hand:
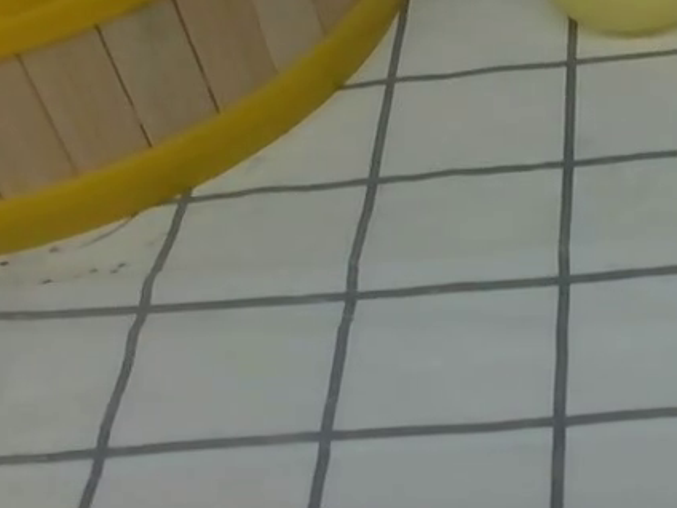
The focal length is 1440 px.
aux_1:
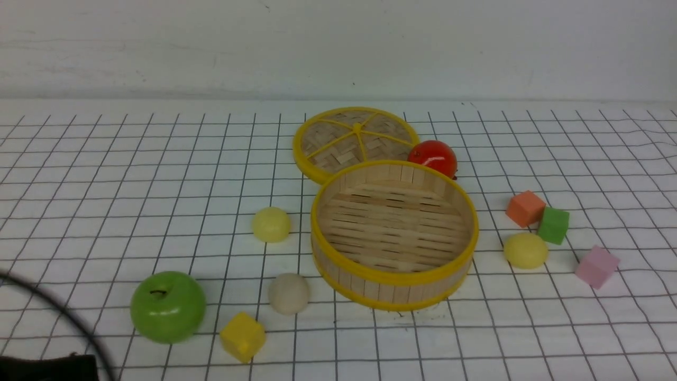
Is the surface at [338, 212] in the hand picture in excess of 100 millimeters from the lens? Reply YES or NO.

YES.

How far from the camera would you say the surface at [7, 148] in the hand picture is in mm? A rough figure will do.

348 millimeters.

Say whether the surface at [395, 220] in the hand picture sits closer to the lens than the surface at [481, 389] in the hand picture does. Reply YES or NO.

NO.

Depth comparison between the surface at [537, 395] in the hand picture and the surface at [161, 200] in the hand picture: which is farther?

The surface at [161, 200] in the hand picture.

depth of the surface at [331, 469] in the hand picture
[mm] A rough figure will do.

298 millimeters.

